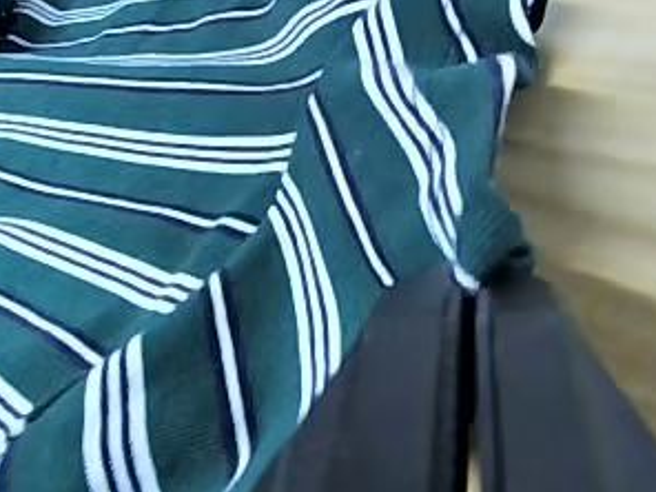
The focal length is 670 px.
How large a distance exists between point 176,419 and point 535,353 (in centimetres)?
8.2

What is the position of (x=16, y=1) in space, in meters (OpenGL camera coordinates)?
(-0.143, 0.116, -0.351)

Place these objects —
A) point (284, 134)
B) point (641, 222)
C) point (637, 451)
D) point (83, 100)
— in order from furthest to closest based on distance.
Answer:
point (83, 100) > point (284, 134) > point (641, 222) > point (637, 451)

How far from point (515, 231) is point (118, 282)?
0.368 ft

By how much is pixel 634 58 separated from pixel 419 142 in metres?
0.050

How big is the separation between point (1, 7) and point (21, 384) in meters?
0.233

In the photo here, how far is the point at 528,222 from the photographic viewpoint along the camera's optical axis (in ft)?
0.417

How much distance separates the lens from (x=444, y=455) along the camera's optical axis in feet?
0.219

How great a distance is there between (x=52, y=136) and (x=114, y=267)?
0.085 m

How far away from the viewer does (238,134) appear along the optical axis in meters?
0.181

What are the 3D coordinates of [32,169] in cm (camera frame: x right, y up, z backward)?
(-9.2, 2.5, -24.1)

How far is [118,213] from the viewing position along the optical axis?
7.66 inches

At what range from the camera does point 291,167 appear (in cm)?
15.0

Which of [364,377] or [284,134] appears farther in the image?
[284,134]

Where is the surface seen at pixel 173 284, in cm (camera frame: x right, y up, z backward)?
(-3.4, -0.9, -16.5)

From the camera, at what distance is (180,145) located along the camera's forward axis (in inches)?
7.68

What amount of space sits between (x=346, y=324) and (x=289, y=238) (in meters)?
0.026

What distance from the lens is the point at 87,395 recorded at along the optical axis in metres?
0.140

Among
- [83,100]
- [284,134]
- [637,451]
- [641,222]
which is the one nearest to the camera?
[637,451]

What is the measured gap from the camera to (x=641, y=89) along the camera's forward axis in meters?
0.125

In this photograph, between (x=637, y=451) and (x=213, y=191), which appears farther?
(x=213, y=191)

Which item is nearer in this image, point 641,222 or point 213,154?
point 641,222

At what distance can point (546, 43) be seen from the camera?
14.9 cm
